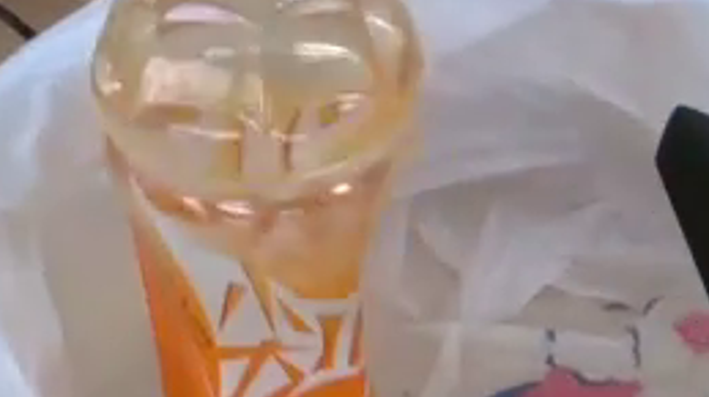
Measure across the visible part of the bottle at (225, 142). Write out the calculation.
Physical size: about 5.6 cm
Edges: (108, 142), (406, 142)
Apparent size = 406 - 108 = 298 px
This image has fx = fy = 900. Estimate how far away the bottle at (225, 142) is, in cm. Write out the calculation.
Depth = focal length * physical size / apparent size = 900 * 5.6 / 298 = 16.9 cm
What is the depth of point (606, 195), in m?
0.321
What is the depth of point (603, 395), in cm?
31.0
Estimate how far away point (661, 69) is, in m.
0.232
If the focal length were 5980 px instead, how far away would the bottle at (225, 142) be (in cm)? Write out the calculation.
Depth = focal length * physical size / apparent size = 5980 * 5.6 / 298 = 112.4 cm
